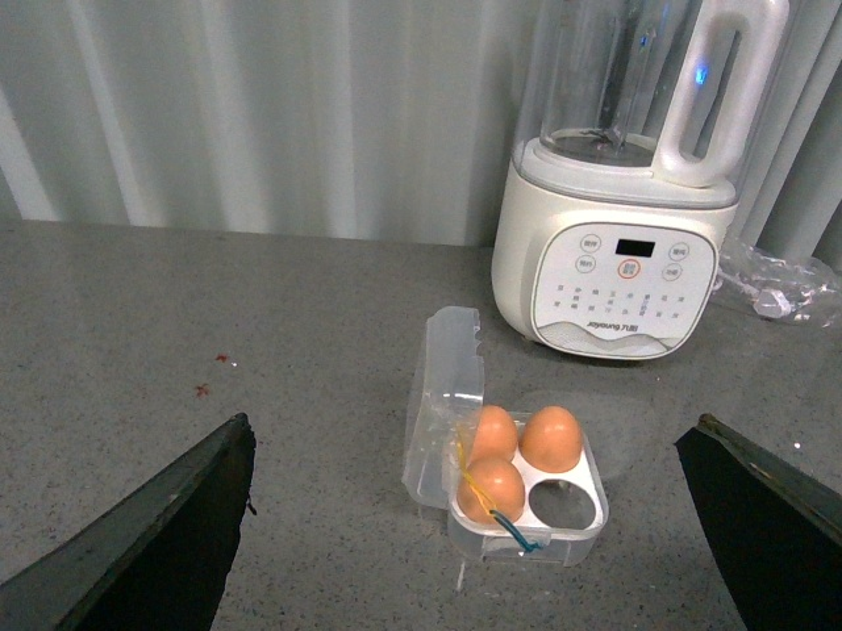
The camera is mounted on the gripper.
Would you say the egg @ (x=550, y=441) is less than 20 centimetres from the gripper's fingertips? no
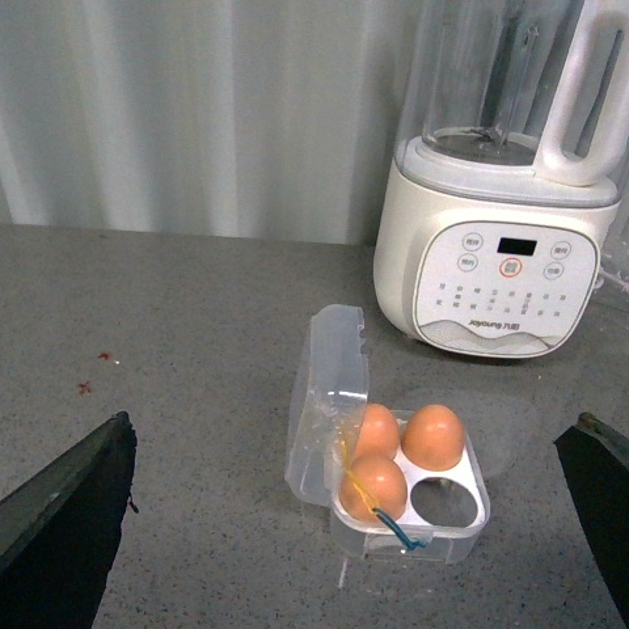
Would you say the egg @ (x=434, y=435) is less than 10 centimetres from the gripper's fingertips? no
